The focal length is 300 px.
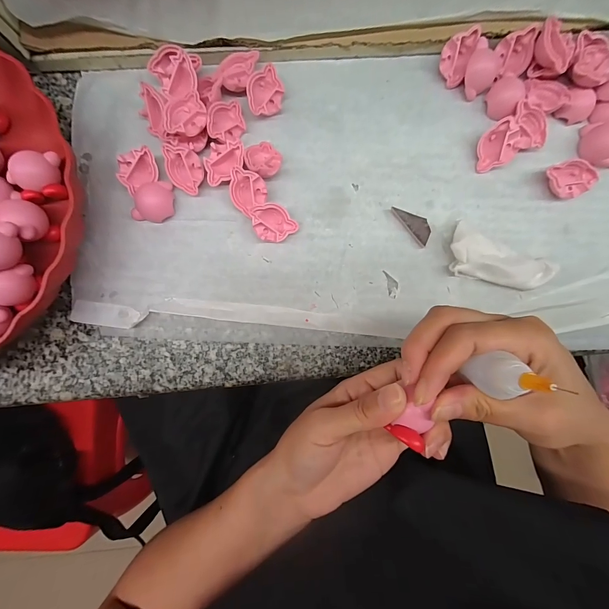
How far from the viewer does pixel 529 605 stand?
0.525 feet

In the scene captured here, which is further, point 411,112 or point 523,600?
point 411,112

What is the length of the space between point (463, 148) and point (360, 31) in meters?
0.119

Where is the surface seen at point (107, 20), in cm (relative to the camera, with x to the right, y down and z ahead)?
(-14.3, -20.5, 21.9)

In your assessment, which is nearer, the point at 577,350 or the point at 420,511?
the point at 420,511

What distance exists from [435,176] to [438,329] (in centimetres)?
15.0

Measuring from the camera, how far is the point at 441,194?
243mm

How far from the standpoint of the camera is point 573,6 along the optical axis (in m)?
0.228

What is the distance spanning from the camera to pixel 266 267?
9.41 inches

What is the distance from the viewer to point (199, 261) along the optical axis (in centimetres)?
23.7

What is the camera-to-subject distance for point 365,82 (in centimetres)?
24.3

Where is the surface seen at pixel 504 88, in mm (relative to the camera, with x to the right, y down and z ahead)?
(156, -168, 236)

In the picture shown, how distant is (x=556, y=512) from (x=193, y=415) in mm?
327

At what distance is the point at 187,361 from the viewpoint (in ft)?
0.785

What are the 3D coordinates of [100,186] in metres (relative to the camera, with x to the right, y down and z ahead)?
(-0.161, -0.093, 0.239)

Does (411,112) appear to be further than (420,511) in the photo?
Yes

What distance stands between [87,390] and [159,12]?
29.2 centimetres

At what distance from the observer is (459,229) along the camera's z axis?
0.232m

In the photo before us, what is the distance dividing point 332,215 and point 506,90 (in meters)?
0.165

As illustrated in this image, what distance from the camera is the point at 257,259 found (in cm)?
23.9

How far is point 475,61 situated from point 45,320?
384 mm
